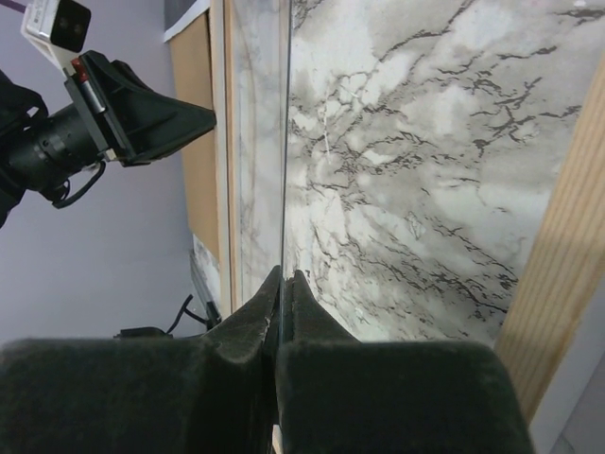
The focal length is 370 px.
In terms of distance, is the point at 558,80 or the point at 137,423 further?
the point at 558,80

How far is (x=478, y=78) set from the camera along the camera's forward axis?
0.113 meters

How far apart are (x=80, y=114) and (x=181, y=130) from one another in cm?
8.6

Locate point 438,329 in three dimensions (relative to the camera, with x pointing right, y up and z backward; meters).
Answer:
(0.052, -0.039, -0.144)

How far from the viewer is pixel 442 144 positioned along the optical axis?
130mm

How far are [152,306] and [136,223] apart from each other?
0.644 feet

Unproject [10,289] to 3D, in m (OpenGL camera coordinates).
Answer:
(-0.545, -0.111, -0.677)

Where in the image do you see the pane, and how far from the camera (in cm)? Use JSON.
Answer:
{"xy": [285, 142], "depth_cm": 23.8}

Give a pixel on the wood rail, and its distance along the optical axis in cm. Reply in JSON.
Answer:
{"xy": [558, 246], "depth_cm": 8.9}

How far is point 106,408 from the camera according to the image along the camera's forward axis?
0.100 feet

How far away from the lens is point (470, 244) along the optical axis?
125mm

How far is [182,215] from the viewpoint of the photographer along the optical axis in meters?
0.767

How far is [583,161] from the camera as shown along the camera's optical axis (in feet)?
0.270

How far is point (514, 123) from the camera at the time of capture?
0.105m

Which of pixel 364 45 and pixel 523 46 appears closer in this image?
pixel 523 46

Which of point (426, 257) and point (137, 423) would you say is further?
point (426, 257)

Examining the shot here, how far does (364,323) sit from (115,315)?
2.434 feet

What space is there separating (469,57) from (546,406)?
107 millimetres

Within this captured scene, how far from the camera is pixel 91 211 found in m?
0.695
